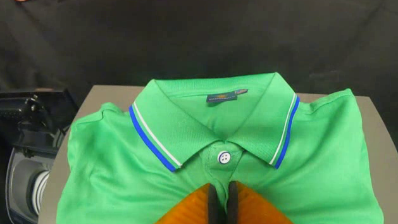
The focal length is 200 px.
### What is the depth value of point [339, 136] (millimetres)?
Around 155 mm.

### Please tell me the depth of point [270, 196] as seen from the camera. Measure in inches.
It's about 5.3 in away.

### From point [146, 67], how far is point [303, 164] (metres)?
About 0.599 m, straight-line.

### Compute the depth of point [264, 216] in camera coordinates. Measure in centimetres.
That's 9.2 cm.

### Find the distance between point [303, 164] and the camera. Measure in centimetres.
Estimated at 15.1 cm.

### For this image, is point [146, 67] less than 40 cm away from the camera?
No

